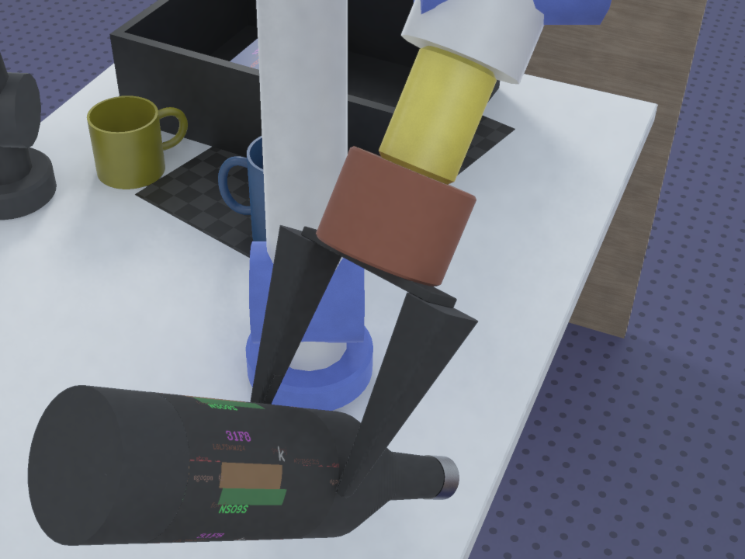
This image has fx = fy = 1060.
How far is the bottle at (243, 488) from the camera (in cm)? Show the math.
Actual span ≈ 7.3 cm
Opposite edges: (243, 401), (243, 539)
Span in pixels = 539 - 401 = 138 px
Distance from the camera = focal length · actual span / span in pixels = 1060 · 7.3 / 138 = 56.1 cm
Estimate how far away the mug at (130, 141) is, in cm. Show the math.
Actual span ≈ 11.7 cm
Opposite edges: (92, 148), (186, 131)
Span in pixels = √((186 - 92)² + (148 - 131)²) = 96 px
Distance from the camera = focal length · actual span / span in pixels = 1060 · 11.7 / 96 = 129.2 cm
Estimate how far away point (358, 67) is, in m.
1.467
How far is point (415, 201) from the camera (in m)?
0.565
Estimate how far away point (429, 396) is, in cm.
101.1
